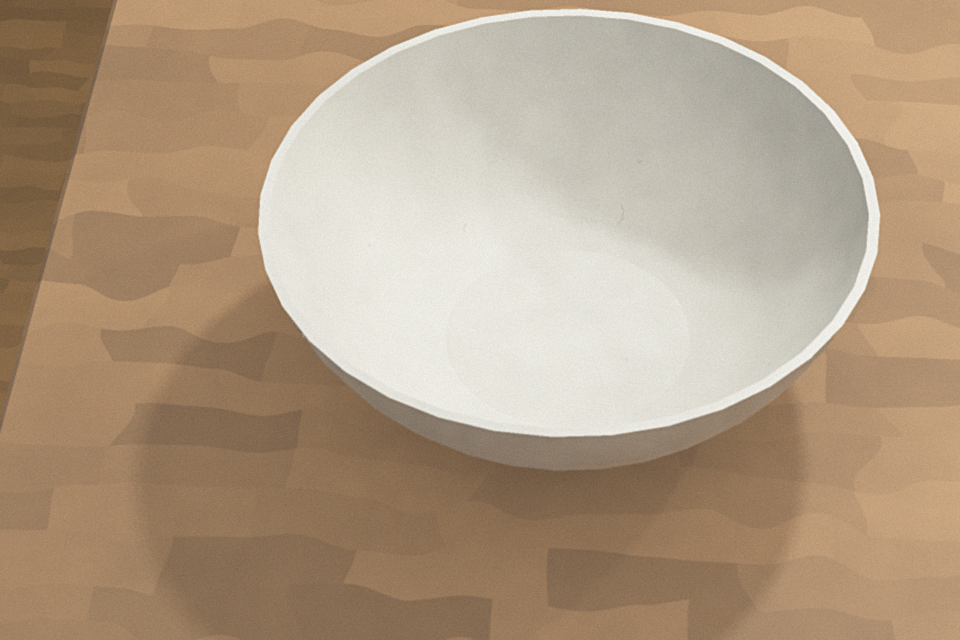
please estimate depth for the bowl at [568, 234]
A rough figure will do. 32 in
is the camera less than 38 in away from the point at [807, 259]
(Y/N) Y
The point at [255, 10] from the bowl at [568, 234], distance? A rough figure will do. 6 in
